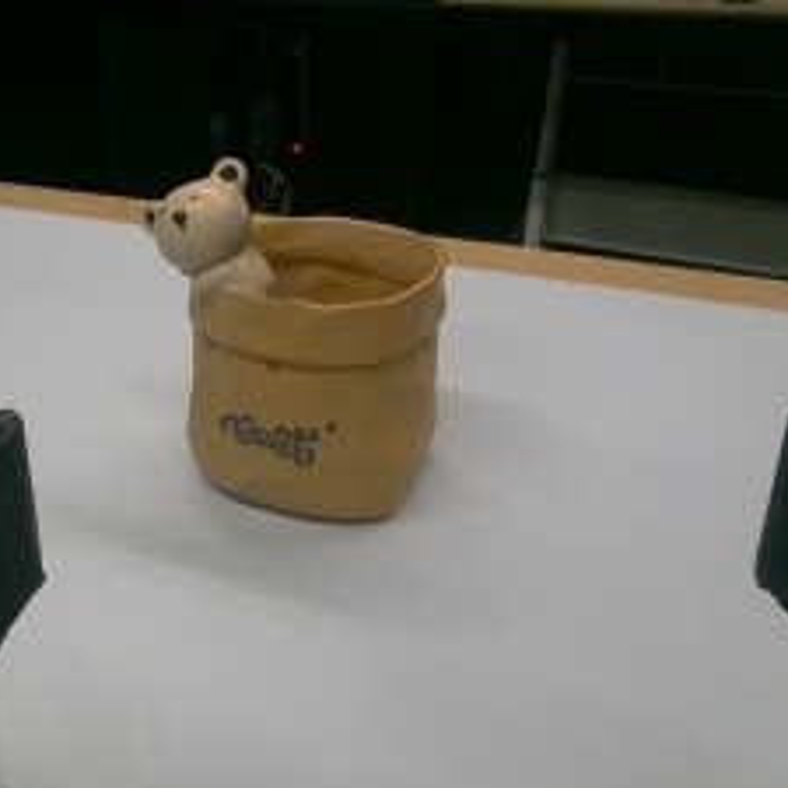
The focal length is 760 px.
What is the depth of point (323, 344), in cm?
20.7
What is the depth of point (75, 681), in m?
0.197
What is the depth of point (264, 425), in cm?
22.5
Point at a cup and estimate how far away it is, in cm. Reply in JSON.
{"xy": [320, 394], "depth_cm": 21.5}
